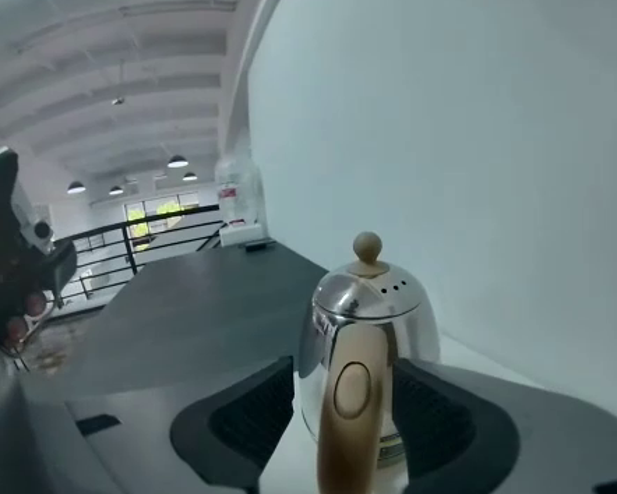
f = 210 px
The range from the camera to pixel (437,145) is 27.8 centimetres.
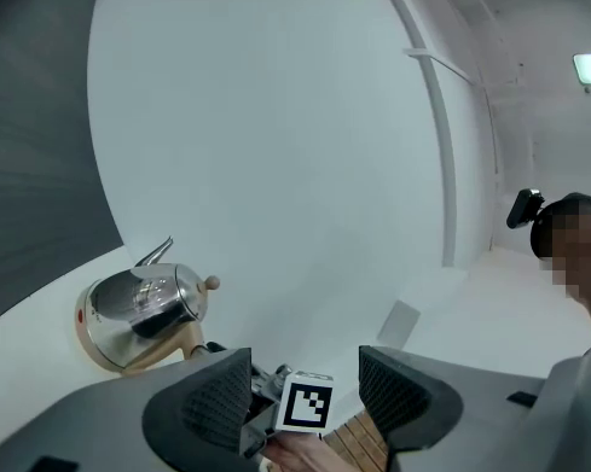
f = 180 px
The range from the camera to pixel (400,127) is 66.8 centimetres.
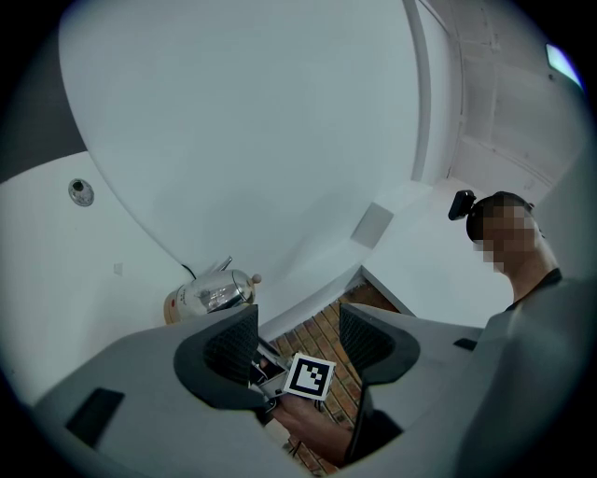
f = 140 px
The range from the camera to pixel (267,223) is 47.9 centimetres.
